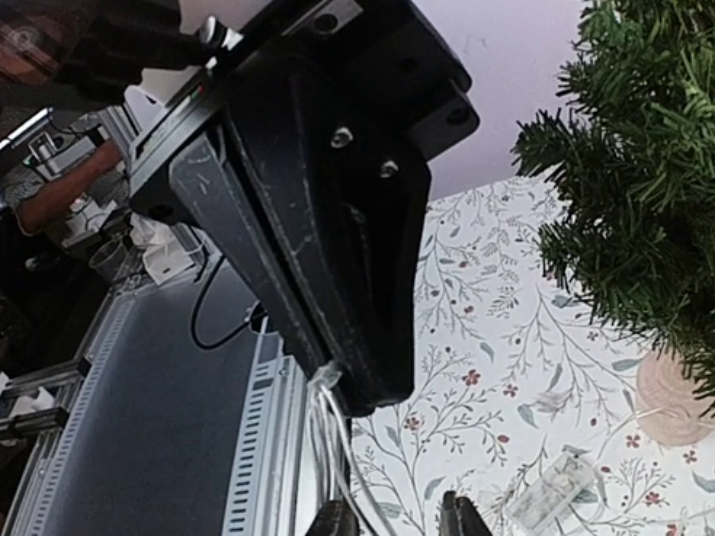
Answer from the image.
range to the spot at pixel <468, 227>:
68.1 cm
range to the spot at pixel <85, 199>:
129.2 cm
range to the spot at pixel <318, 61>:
12.1 cm
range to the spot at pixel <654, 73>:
16.8 cm
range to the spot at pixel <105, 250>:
95.5 cm
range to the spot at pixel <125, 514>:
51.7 cm
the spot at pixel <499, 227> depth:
65.5 cm
